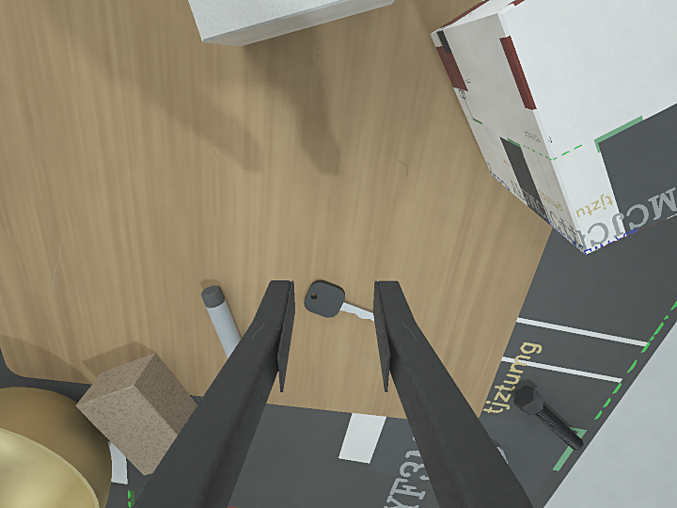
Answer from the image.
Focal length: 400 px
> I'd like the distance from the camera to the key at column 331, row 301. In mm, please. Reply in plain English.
The key at column 331, row 301 sits about 247 millimeters away.
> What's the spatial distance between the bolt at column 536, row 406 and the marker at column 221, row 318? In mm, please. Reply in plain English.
The distance is about 214 millimeters.
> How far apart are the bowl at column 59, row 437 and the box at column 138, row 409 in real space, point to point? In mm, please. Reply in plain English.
Estimated: 46 millimeters.
